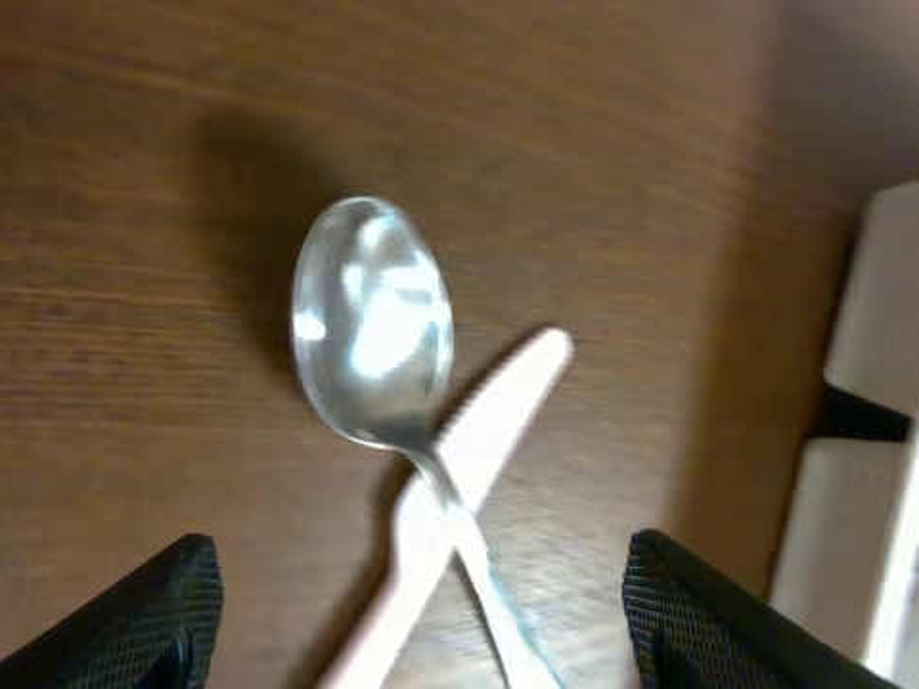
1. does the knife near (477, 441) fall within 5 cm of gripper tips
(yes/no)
No.
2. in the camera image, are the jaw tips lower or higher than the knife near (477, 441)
In the camera image, the jaw tips appear lower than the knife near (477, 441).
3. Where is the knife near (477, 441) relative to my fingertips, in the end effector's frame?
Go 1.5 cm to the right, 2.7 cm down and 7.2 cm forward.
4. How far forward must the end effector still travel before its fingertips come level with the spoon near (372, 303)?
5.8 cm along the approach axis.
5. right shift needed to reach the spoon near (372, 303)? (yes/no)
No.
